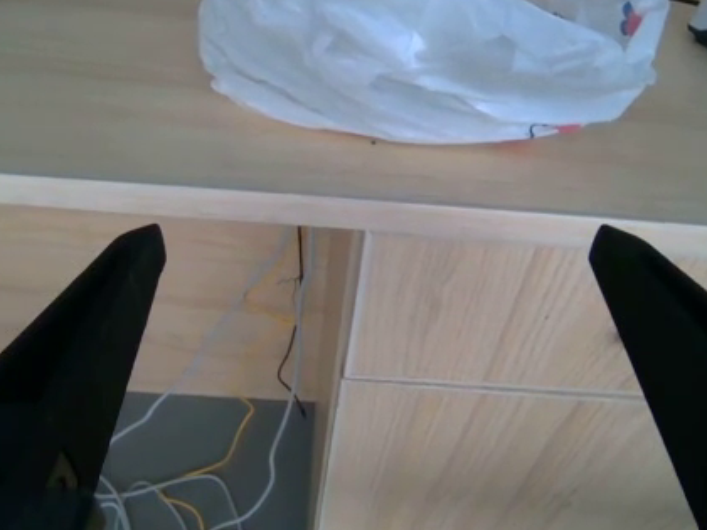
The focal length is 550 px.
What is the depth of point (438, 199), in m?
0.276
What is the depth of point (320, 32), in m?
0.226
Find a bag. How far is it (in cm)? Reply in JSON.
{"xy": [426, 36], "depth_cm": 22.7}
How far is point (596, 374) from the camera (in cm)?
36.7
